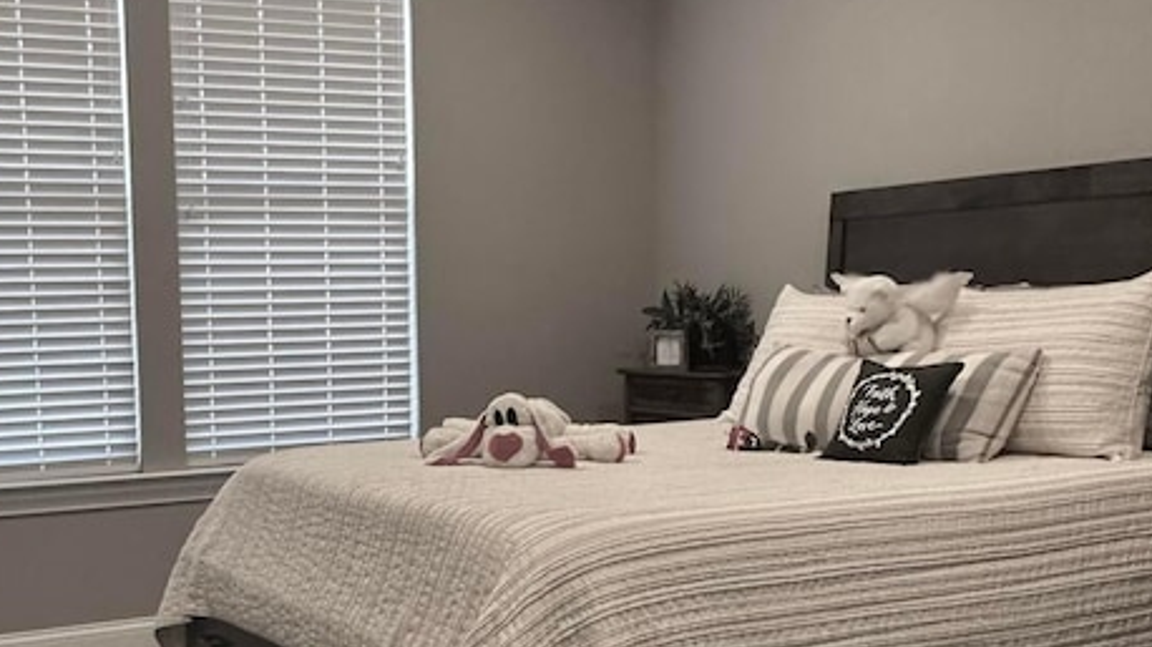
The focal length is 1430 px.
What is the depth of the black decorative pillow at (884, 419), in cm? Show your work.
Edges: (822, 455), (961, 362)
Real span: about 40.0 cm
Span in pixels = sqrt((961 - 822)^2 + (455 - 362)^2) = 167 px
Depth = focal length * real span / span in pixels = 1430 * 40.0 / 167 = 342.5 cm
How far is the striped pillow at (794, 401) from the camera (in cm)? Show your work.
Edges: (733, 401), (849, 400)
Real span: about 29.9 cm
Span in pixels = sqrt((849 - 733)^2 + (401 - 400)^2) = 116 px
Depth = focal length * real span / span in pixels = 1430 * 29.9 / 116 = 368.6 cm
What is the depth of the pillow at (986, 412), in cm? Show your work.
Edges: (917, 370), (1039, 370)
Real span: about 28.9 cm
Span in pixels = 1039 - 917 = 122 px
Depth = focal length * real span / span in pixels = 1430 * 28.9 / 122 = 338.7 cm
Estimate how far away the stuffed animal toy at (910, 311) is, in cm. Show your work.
Edges: (831, 281), (972, 277)
Real span: about 36.5 cm
Span in pixels = sqrt((972 - 831)^2 + (281 - 277)^2) = 141 px
Depth = focal length * real span / span in pixels = 1430 * 36.5 / 141 = 370.2 cm
